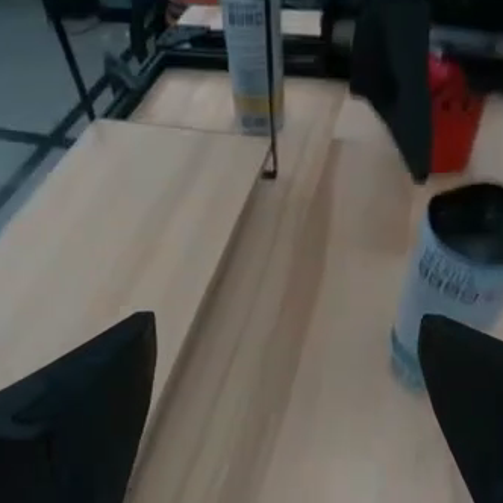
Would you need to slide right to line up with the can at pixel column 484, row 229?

Yep.

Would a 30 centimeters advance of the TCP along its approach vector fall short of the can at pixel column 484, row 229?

Nope.

